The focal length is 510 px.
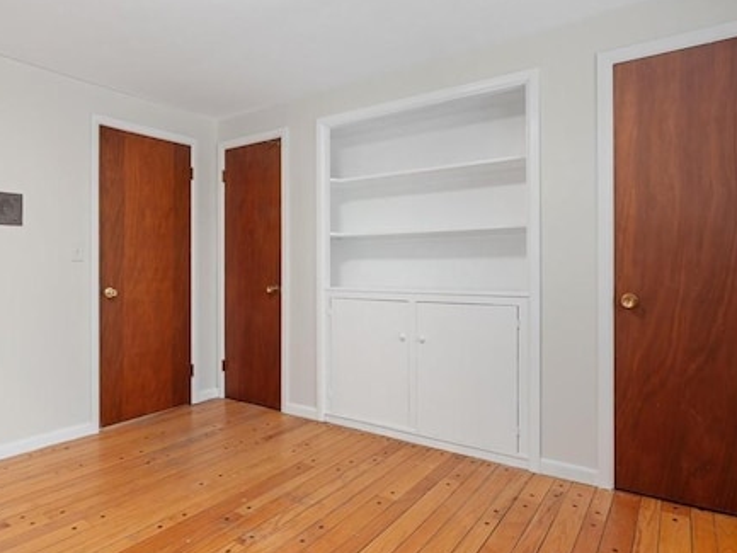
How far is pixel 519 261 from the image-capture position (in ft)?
10.9

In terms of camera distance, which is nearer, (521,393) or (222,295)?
(521,393)

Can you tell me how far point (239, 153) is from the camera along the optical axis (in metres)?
4.13

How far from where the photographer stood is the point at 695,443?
2577 millimetres

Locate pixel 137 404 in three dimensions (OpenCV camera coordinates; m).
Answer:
(-1.74, 0.96, 3.60)

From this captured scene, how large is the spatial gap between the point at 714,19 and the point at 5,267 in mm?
3904

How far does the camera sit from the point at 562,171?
2.84 metres

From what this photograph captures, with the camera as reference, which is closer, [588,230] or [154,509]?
[154,509]

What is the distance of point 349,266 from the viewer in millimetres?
3972

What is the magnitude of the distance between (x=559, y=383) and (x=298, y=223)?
80.8 inches

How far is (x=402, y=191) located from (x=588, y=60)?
4.53ft

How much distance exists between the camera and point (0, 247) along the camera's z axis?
9.08 ft

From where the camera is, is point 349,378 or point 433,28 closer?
point 433,28

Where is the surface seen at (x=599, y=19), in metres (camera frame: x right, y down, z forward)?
(1.16, -1.31, 2.74)

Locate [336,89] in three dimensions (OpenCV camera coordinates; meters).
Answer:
(-0.25, -1.34, 3.61)

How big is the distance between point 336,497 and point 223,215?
2.60 meters

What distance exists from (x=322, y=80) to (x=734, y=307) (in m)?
2.64

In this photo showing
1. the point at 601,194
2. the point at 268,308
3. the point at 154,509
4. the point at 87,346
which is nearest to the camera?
the point at 154,509

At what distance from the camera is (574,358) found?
2821 millimetres

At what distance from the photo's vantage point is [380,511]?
2.38 metres

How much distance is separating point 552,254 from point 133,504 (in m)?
2.48

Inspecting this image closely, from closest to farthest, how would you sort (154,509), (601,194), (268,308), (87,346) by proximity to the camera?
(154,509)
(601,194)
(87,346)
(268,308)

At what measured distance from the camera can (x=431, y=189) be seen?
141 inches
